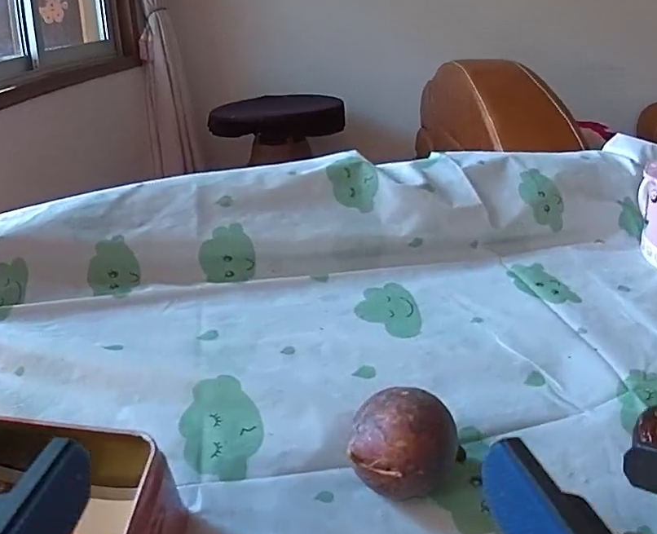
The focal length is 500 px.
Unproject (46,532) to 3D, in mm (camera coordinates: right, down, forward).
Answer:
(-53, 50, 74)

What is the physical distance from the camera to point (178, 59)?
2.137m

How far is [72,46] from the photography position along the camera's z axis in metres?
1.675

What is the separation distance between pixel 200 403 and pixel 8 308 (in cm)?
19.8

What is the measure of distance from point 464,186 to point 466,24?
7.076 ft

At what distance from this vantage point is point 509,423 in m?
0.238

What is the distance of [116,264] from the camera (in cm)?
36.5

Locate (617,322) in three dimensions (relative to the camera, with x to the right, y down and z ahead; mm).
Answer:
(208, 36, 313)

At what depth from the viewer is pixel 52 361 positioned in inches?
11.11

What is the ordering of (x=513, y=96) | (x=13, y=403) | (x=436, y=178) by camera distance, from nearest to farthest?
(x=13, y=403) → (x=436, y=178) → (x=513, y=96)

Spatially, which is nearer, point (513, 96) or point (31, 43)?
point (513, 96)

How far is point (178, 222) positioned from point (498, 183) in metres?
0.282

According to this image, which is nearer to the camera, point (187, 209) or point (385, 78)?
point (187, 209)

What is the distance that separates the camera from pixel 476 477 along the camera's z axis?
21.0 centimetres

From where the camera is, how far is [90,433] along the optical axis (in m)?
0.179

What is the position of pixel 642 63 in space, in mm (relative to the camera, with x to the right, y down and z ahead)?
(1684, -1103, 2107)

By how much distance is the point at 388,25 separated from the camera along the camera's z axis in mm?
2225

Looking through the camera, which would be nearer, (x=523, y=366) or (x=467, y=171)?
(x=523, y=366)

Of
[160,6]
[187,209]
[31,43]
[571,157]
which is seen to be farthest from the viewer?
[160,6]

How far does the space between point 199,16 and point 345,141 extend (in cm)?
99.7

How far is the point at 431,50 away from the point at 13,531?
8.293 feet

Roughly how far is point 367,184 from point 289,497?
282mm

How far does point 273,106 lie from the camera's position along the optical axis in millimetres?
2116
